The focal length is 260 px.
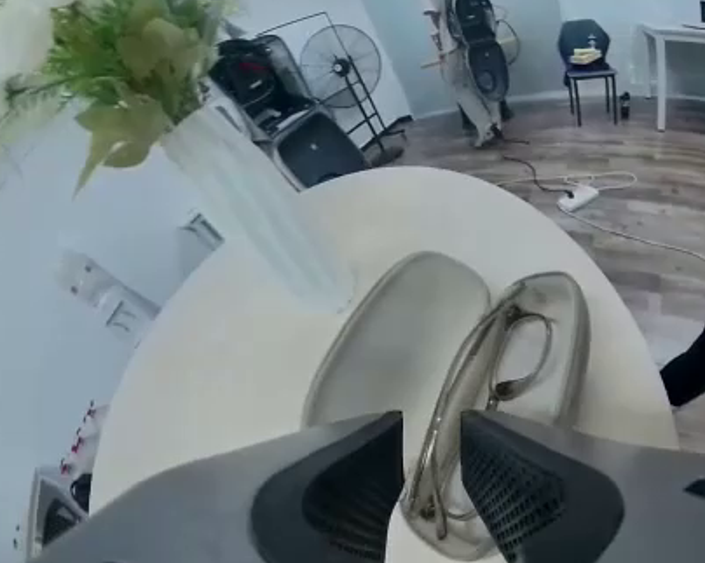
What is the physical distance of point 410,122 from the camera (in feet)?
10.60

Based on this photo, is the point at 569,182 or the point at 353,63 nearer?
the point at 569,182

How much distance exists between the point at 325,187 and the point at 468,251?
1.364ft

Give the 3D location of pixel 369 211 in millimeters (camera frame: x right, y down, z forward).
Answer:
(23, -105, 391)

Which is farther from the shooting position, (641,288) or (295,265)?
(641,288)

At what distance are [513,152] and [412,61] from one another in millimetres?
2089

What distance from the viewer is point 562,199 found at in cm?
102.8

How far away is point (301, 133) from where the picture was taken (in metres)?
0.90

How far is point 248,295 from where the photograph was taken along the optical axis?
0.44 m

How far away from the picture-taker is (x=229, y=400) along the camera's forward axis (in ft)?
0.98

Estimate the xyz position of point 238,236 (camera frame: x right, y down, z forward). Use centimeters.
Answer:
(-9.4, -3.7, 21.8)

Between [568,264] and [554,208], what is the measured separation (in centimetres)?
127.8

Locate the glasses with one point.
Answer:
[510,345]

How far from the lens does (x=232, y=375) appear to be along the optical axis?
32.6cm

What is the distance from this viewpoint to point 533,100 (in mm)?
2041

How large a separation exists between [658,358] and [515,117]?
2423 millimetres

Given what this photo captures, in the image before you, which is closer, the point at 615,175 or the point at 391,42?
the point at 615,175

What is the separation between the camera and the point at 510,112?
2.05 m
